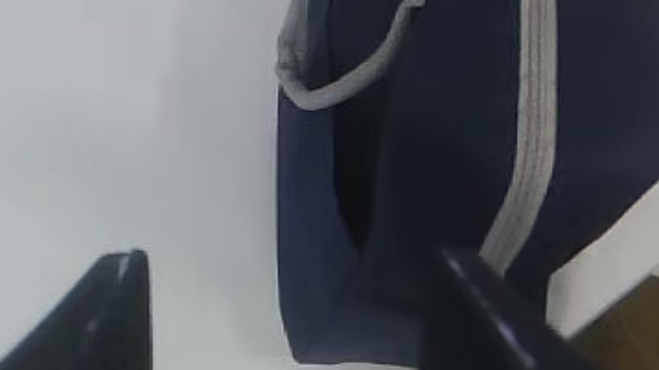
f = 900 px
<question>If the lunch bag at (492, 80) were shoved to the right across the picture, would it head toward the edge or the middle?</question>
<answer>The edge.</answer>
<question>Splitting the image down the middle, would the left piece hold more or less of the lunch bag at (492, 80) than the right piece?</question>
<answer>Less.</answer>
